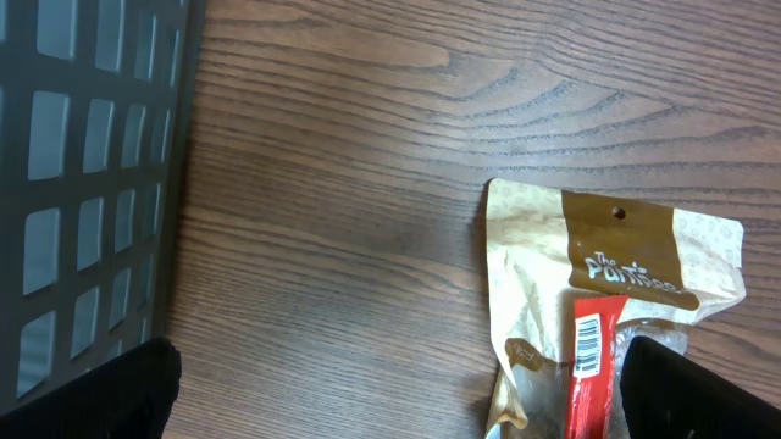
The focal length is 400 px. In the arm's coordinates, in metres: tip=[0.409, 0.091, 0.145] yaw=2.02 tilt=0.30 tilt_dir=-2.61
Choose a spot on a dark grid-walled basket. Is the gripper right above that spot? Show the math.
Dark grid-walled basket: at (99, 54)
Spot straight below the gripper: (396, 236)
Error right in the image: about -0.103 m
Error up in the image: about 0.083 m
Image right, in the arm's axes = (cos(yaw), sin(yaw)) = (cos(2.02), sin(2.02)) = (-0.434, 0.901)
Image up, in the arm's axes = (-sin(yaw), cos(yaw)) = (-0.901, -0.434)
Move = error right * image right + error up * image up = -0.103 * (-0.434, 0.901) + 0.083 * (-0.901, -0.434) = (-0.030, -0.129) m
Target = tip + move = (0.409, 0.091) + (-0.030, -0.129) = (0.379, -0.038) m
Length of the move = sqrt((-0.030)^2 + (-0.129)^2) = 0.132 m
Lined up (within 0.02 m)? 0.132 >= 0.02, so no
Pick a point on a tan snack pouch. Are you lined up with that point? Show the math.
Tan snack pouch: at (576, 244)
Spot straight below the gripper: (396, 236)
Error right in the image: about 0.101 m
Error up in the image: about 0.001 m
Image right, in the arm's axes = (cos(yaw), sin(yaw)) = (cos(2.02), sin(2.02)) = (-0.434, 0.901)
Image up, in the arm's axes = (-sin(yaw), cos(yaw)) = (-0.901, -0.434)
Move = error right * image right + error up * image up = 0.101 * (-0.434, 0.901) + 0.001 * (-0.901, -0.434) = (-0.045, 0.091) m
Target = tip + move = (0.409, 0.091) + (-0.045, 0.091) = (0.364, 0.182) m
Length of the move = sqrt((-0.045)^2 + 0.091^2) = 0.102 m
Lined up (within 0.02 m)? 0.102 >= 0.02, so no
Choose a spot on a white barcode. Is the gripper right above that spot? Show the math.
White barcode: at (587, 323)
Spot straight below the gripper: (396, 236)
Error right in the image: about 0.099 m
Error up in the image: about -0.034 m
Image right, in the arm's axes = (cos(yaw), sin(yaw)) = (cos(2.02), sin(2.02)) = (-0.434, 0.901)
Image up, in the arm's axes = (-sin(yaw), cos(yaw)) = (-0.901, -0.434)
Move = error right * image right + error up * image up = 0.099 * (-0.434, 0.901) + (-0.034) * (-0.901, -0.434) = (-0.012, 0.104) m
Target = tip + move = (0.409, 0.091) + (-0.012, 0.104) = (0.397, 0.195) m
Length of the move = sqrt((-0.012)^2 + 0.104^2) = 0.105 m
Lined up (within 0.02 m)? 0.105 >= 0.02, so no
